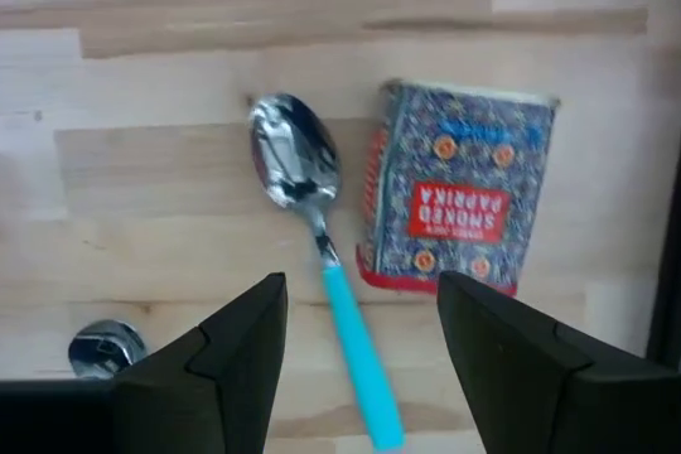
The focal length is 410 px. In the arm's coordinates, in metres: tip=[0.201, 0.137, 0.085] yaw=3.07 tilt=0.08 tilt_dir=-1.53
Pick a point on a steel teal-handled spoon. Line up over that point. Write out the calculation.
Steel teal-handled spoon: pixel (298, 164)
Where the gripper would land: (360, 232)
Offset right in the image ≈ -0.028 m
Offset up in the image ≈ 0.024 m
Image right, in the arm's axes = (cos(yaw), sin(yaw)) = (cos(3.07), sin(3.07)) = (-0.997, 0.072)
Image up, in the arm's axes = (-sin(yaw), cos(yaw)) = (-0.072, -0.997)
Move = offset right * image right + offset up * image up = -0.028 * (-0.997, 0.072) + 0.024 * (-0.072, -0.997) = (0.026, -0.026) m
Goal = tip + move = (0.201, 0.137) + (0.026, -0.026) = (0.227, 0.111) m
Length of the move = sqrt(0.026^2 + (-0.026)^2) = 0.037 m
Lined up before the move (within 0.02 m)? 0.037 >= 0.02, so no
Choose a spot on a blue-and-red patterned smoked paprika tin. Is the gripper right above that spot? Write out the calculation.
Blue-and-red patterned smoked paprika tin: pixel (459, 143)
Where the gripper would land: (360, 232)
Offset right in the image ≈ 0.035 m
Offset up in the image ≈ 0.037 m
Image right, in the arm's axes = (cos(yaw), sin(yaw)) = (cos(3.07), sin(3.07)) = (-0.997, 0.072)
Image up, in the arm's axes = (-sin(yaw), cos(yaw)) = (-0.072, -0.997)
Move = offset right * image right + offset up * image up = 0.035 * (-0.997, 0.072) + 0.037 * (-0.072, -0.997) = (-0.038, -0.034) m
Goal = tip + move = (0.201, 0.137) + (-0.038, -0.034) = (0.163, 0.103) m
Length of the move = sqrt((-0.038)^2 + (-0.034)^2) = 0.051 m
Lined up (within 0.02 m)? 0.051 >= 0.02, so no
